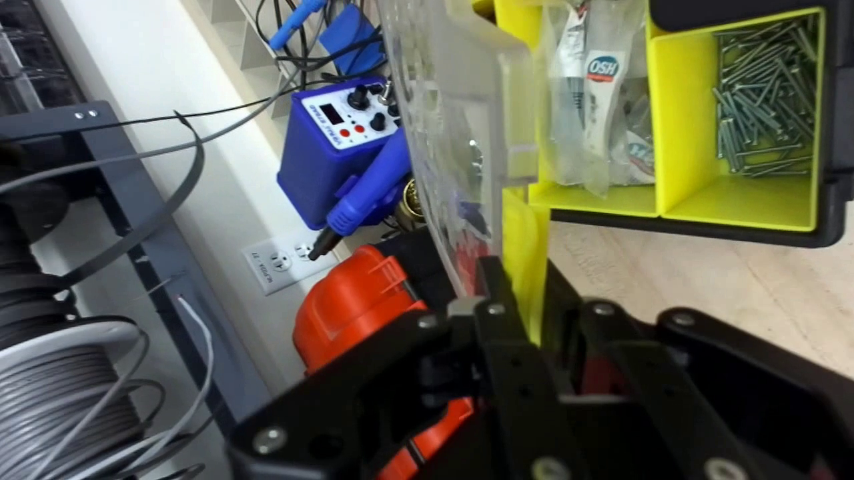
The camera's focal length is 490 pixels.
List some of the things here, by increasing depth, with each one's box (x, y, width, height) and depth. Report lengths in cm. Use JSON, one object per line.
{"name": "clear plastic bag", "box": [540, 0, 115, 197], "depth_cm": 32.1}
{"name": "yellow organizer bin", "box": [494, 0, 331, 232], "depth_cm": 33.0}
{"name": "wire spool", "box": [0, 204, 162, 276], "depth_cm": 39.5}
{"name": "blue soldering station", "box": [278, 78, 133, 181], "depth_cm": 53.8}
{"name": "white power outlet", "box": [242, 233, 96, 62], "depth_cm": 69.2}

